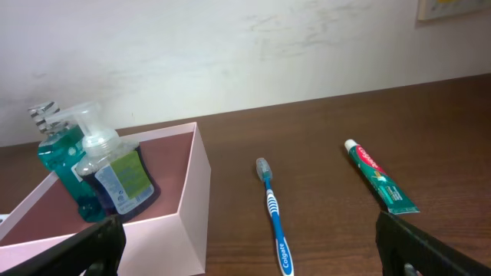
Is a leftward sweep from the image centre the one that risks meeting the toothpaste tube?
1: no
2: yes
1: no
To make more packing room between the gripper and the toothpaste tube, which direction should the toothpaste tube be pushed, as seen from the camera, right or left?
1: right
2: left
1: right
